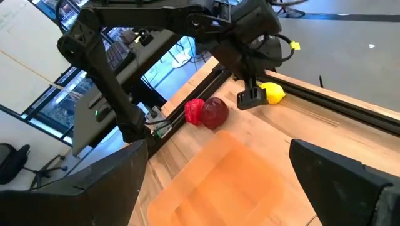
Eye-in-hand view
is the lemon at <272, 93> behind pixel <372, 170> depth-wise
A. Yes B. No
A.
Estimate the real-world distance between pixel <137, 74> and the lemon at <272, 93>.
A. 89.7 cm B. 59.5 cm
B.
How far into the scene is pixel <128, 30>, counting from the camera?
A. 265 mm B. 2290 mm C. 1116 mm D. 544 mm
C.
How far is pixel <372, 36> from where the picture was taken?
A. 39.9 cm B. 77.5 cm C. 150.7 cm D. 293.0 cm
C.
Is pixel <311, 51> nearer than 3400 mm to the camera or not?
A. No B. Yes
B.
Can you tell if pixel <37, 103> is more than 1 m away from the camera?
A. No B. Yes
B.
